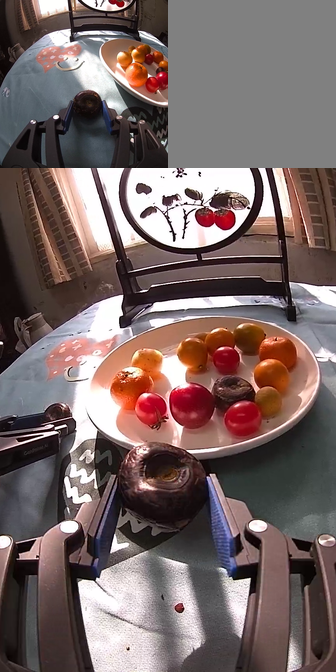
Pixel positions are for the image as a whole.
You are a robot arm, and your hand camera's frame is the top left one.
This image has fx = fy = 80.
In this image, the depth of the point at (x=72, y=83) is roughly 161 millimetres.
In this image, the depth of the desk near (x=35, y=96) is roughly 143 millimetres.
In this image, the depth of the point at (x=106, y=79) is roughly 158 millimetres.
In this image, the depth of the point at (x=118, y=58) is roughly 157 millimetres.
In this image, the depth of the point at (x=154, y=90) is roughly 104 millimetres.
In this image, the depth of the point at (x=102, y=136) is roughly 95 millimetres.
